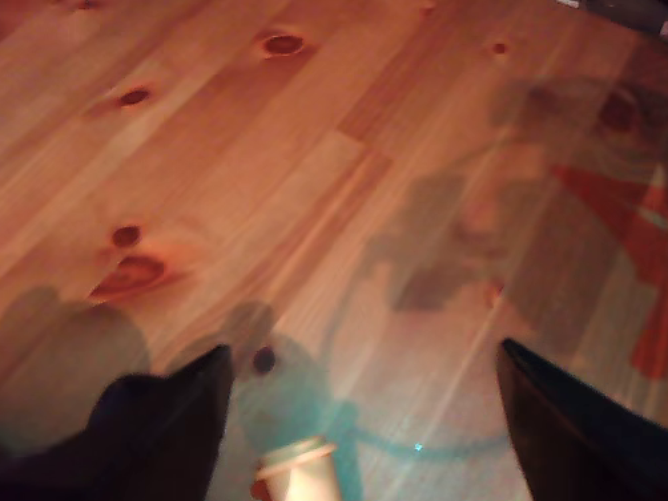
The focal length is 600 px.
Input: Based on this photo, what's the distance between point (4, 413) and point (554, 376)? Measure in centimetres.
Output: 27.3 cm
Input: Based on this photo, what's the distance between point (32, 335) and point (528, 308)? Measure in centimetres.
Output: 25.9 cm
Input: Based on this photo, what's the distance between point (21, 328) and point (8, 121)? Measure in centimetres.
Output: 14.4 cm
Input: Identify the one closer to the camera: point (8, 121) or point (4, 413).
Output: point (4, 413)
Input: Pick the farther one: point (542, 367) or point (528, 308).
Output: point (528, 308)
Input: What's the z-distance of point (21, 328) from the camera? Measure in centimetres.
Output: 31.3 cm
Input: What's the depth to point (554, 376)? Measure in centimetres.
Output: 11.1 cm
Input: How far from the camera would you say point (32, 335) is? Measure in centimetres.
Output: 31.2 cm
